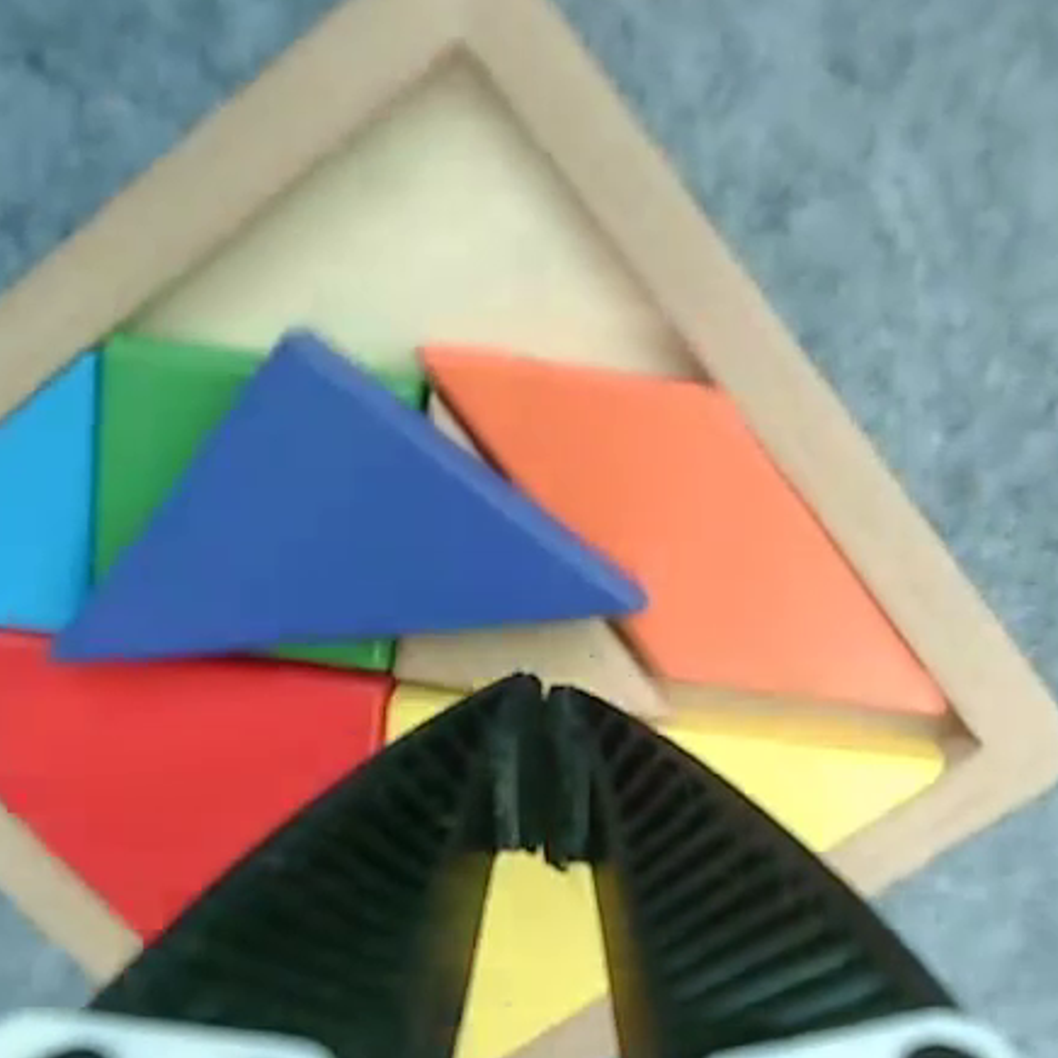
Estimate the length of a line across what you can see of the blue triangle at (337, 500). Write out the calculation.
Physical size ≈ 3.3 cm
Opposite edges: (322, 342), (351, 637)
Size in pixels = sqrt((351 - 322)^2 + (637 - 342)^2) = 296 px
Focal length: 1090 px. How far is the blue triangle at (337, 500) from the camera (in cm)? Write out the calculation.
Depth = focal length * physical size / size in pixels = 1090 * 3.3 / 296 = 12.2 cm
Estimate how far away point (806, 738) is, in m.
0.133
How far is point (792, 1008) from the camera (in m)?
0.081
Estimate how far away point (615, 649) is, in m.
0.131
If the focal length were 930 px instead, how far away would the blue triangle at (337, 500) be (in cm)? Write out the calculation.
Depth = focal length * physical size / size in pixels = 930 * 3.3 / 296 = 10.4 cm
